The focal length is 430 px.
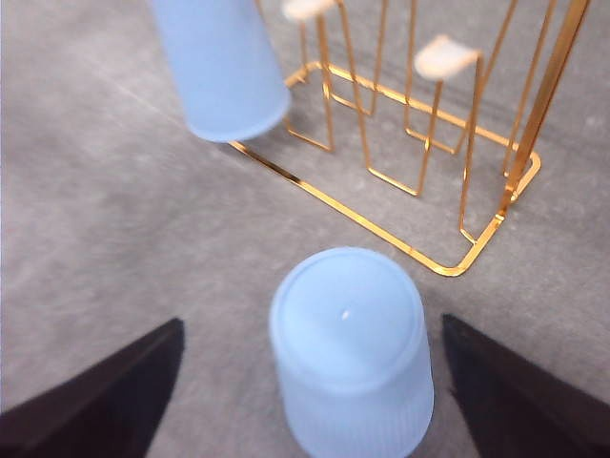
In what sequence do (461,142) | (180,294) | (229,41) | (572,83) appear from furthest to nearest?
(572,83) → (461,142) → (180,294) → (229,41)

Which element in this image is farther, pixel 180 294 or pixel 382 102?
pixel 382 102

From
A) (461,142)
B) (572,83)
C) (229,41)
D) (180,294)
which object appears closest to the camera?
(229,41)

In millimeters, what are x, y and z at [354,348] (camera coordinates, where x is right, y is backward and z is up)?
(14, -151, -42)

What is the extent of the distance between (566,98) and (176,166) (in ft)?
1.079

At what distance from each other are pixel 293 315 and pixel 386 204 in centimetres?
17.6

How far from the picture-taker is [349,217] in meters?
0.314

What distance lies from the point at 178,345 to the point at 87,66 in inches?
17.90

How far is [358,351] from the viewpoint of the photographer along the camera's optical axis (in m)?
0.151

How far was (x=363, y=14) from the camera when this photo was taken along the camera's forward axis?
465 millimetres

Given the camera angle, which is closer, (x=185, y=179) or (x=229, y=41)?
(x=229, y=41)

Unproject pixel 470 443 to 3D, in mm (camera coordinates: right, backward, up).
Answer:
(82, -226, -112)

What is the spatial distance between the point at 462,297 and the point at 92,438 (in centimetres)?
23.3

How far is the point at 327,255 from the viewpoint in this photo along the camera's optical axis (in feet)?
0.571

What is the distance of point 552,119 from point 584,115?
25 mm

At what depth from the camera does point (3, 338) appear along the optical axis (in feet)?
0.953

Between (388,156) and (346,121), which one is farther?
(346,121)

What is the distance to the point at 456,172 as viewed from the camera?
32.7 centimetres

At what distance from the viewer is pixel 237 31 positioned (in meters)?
0.268

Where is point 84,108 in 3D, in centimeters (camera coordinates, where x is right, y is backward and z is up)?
(-22.4, -42.4, 11.7)

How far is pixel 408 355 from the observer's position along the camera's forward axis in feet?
0.489

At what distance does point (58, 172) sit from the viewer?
37.7 centimetres

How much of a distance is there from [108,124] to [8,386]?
0.239 m
